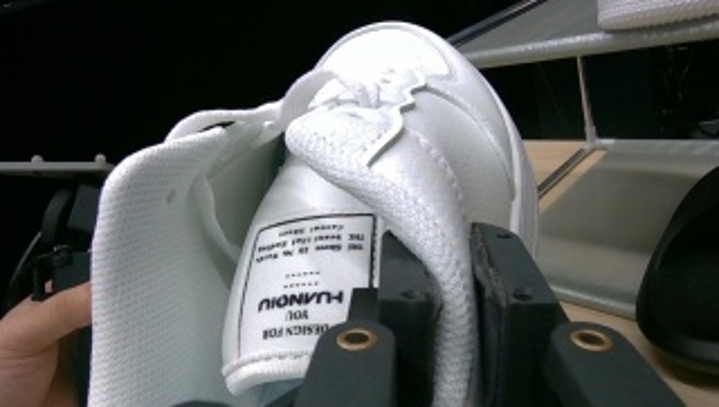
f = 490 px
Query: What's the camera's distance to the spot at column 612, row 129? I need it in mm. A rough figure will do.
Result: 1701 mm
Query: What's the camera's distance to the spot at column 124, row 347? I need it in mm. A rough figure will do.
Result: 91 mm
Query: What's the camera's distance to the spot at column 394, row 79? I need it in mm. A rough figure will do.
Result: 166 mm
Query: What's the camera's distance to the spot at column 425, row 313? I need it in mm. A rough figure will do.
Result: 78 mm
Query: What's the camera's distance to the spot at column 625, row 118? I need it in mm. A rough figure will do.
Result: 1646 mm
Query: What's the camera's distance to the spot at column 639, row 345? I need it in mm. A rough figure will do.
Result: 295 mm
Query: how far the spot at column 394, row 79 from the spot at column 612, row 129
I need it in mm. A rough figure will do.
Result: 1795 mm
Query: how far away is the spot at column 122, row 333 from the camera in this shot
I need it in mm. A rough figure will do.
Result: 91 mm
